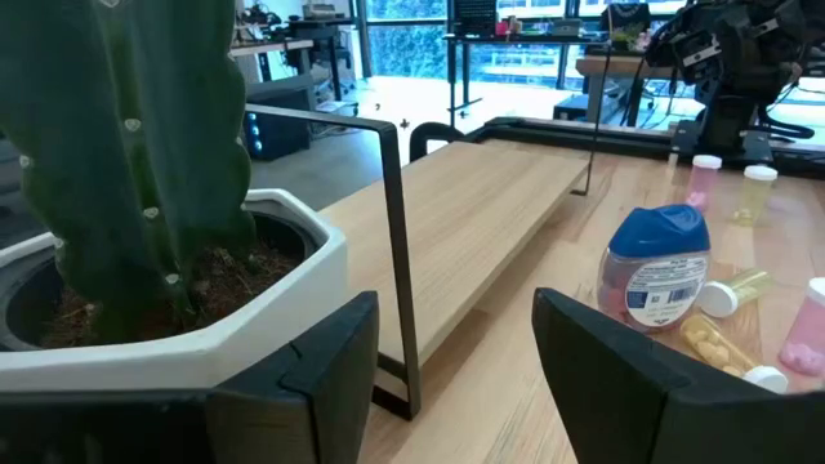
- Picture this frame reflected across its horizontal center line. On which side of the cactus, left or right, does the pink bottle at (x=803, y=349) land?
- right
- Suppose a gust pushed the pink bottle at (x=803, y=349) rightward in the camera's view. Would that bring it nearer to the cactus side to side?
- no
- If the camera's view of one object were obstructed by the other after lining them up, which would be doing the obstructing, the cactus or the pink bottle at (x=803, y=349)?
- the cactus
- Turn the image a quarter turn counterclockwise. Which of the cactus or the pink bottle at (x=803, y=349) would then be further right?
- the pink bottle
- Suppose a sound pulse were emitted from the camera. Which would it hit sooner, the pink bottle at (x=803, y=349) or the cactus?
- the cactus
